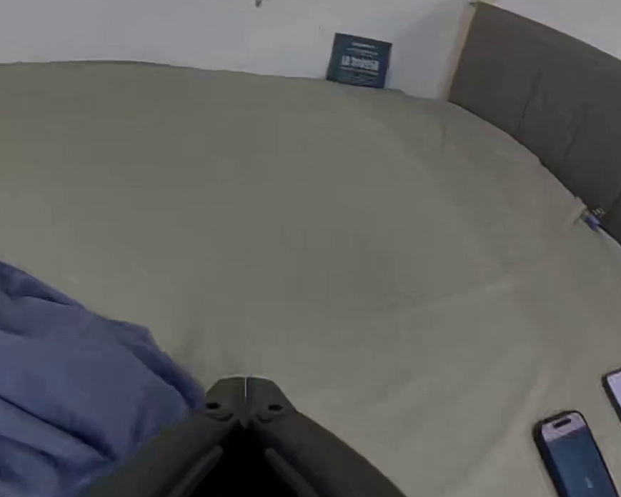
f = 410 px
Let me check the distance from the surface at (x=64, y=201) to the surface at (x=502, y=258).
56.8 cm
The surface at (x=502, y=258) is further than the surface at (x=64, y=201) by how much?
11.3 cm
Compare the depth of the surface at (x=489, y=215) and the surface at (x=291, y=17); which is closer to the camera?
the surface at (x=489, y=215)
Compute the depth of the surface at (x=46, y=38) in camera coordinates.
78.0 cm
